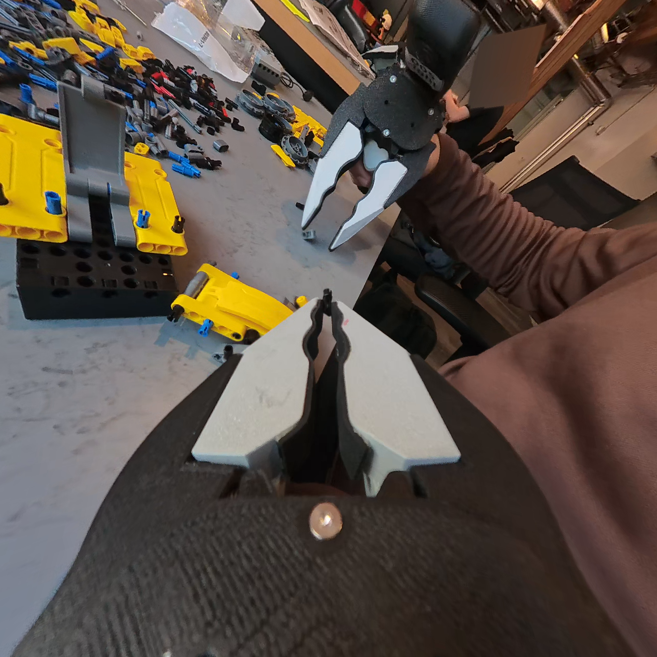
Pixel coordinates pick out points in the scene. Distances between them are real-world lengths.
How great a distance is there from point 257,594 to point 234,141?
0.378 meters

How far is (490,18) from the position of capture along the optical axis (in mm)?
4813

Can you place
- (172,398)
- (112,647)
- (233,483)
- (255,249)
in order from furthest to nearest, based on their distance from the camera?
(255,249) > (172,398) > (233,483) > (112,647)

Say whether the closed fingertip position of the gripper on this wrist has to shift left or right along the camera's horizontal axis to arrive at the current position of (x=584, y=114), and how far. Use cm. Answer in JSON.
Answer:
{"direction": "right", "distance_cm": 446.6}

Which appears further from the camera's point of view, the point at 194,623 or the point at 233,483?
the point at 233,483

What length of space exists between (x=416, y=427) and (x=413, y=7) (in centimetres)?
24.4

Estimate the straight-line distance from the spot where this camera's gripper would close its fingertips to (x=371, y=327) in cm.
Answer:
4.9

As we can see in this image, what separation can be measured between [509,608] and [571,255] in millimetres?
394

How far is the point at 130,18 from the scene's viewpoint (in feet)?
1.058

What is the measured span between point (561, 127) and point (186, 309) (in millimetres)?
7416

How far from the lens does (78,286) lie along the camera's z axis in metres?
0.118

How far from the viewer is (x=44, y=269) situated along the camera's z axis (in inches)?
4.48

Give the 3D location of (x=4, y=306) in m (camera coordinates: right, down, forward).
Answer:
(-0.140, -0.010, 0.119)

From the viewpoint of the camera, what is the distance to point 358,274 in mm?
305

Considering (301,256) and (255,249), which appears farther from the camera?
(301,256)

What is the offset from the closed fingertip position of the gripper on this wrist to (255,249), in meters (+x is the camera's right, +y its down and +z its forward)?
(-0.061, -0.051, 0.080)

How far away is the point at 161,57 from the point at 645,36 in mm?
6301

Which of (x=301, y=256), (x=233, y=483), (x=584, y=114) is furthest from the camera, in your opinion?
(x=584, y=114)

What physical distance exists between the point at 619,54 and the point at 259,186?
23.587 ft

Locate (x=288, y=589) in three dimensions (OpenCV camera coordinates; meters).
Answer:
(-0.006, 0.040, 0.042)

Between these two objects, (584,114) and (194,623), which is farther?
(584,114)

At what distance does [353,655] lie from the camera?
3.7 cm

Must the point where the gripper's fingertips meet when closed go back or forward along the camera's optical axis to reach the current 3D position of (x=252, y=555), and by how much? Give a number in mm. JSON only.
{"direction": "back", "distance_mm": 107}

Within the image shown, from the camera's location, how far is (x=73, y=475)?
104mm

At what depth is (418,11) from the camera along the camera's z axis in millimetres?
169

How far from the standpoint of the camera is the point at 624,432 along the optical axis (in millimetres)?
160

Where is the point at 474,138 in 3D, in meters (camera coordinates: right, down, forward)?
(1.140, -1.479, 2.149)
